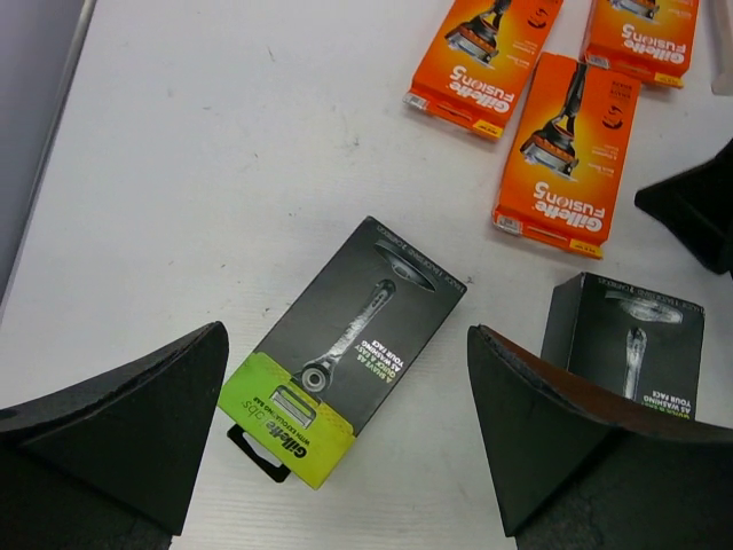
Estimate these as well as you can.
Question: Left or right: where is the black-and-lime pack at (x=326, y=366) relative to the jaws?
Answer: left

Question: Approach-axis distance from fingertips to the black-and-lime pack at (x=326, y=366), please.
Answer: about 3.0 in

